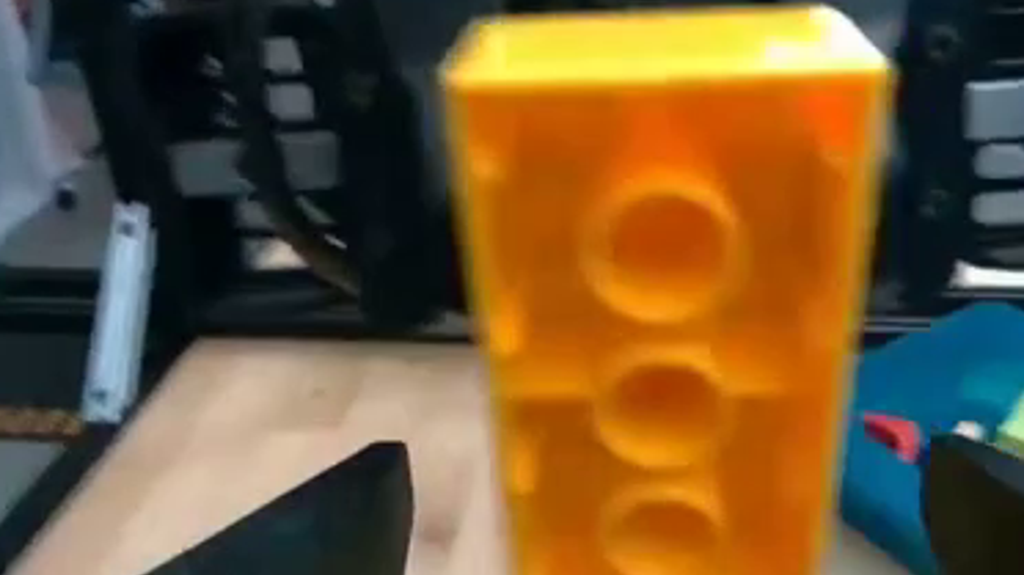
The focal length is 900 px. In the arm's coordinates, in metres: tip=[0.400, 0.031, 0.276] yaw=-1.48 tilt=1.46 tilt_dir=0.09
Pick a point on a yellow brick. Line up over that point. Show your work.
Yellow brick: at (659, 328)
Where the gripper would land: below the image
Offset right in the image ≈ -0.004 m
Offset up in the image ≈ -0.024 m (measured parallel to the ground, though from here the point appears above the landing spot)
Image right, in the arm's axes = (cos(yaw), sin(yaw)) = (cos(-1.48), sin(-1.48)) = (0.091, -0.996)
Image up, in the arm's axes = (-sin(yaw), cos(yaw)) = (0.996, 0.091)
Move = offset right × image right + offset up × image up = -0.004 × (0.091, -0.996) + (-0.024) × (0.996, 0.091) = (-0.024, 0.002) m
Goal = tip + move = (0.400, 0.031) + (-0.024, 0.002) = (0.376, 0.033) m
Distance to move = √((-0.024)² + 0.002²) = 0.024 m
Lined up before moving (within 0.02 m)? 0.024 ≥ 0.02, so no
